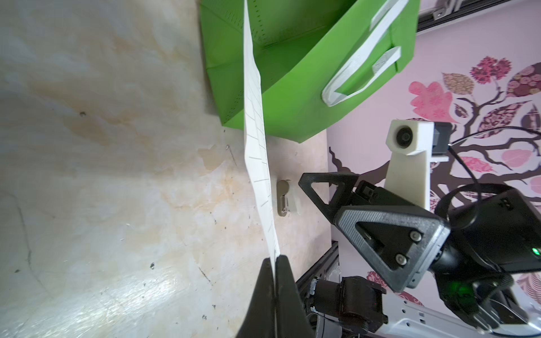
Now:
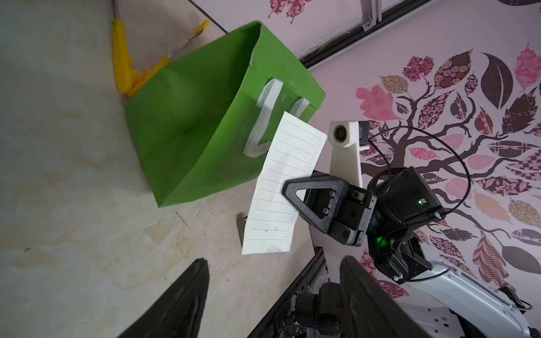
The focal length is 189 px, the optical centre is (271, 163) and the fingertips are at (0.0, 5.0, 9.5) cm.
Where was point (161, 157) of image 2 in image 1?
[230, 72]
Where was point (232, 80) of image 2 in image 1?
out of view
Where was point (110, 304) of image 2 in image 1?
[157, 217]
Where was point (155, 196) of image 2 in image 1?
[218, 114]
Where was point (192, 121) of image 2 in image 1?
[279, 33]
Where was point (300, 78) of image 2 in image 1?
[407, 16]
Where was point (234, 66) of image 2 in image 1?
out of view
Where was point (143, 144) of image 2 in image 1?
[215, 50]
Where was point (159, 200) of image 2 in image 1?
[223, 119]
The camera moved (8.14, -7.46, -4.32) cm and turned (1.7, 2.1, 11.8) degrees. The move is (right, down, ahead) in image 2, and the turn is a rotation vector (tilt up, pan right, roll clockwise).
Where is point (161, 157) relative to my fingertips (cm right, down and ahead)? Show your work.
Match in image 1: (230, 72)
Lens distortion: small
Without the rotation = (230, 72) rotated by (-1.7, -2.1, -11.8) degrees = (206, 89)
Parallax in y = 89 - 157 = -68 px
Pixels from centre = 89 - 163 = -74 px
Depth = (focal length × move down - pixels from centre × move ahead) / parallax = (189 × (-7.46) - (-74) × (-4.32)) / (-68) = (-1409.94 - 319.68) / (-68) = -1729.62 / (-68) = 25.4 cm
Right of the camera ≈ -14.9 cm
Down from the camera ≈ -0.6 cm
From the fingertips = (right, down, depth) - fingertips = (-14.9, -0.6, 25.4) - (0.0, 5.0, 9.5) = (-14.9, -5.6, 15.9) cm
Is that point where the fingertips would close? no
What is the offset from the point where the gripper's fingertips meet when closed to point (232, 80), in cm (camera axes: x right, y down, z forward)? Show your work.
Match in image 1: out of view, so can't triangulate
Estimated depth ≈ 20.6 cm
Right of the camera ≈ -4.3 cm
Down from the camera ≈ -8.4 cm
From the fingertips = (right, down, depth) - fingertips = (-4.3, -8.4, 20.6) - (0.0, 5.0, 9.5) = (-4.3, -13.4, 11.1) cm
Is that point where the fingertips would close? no
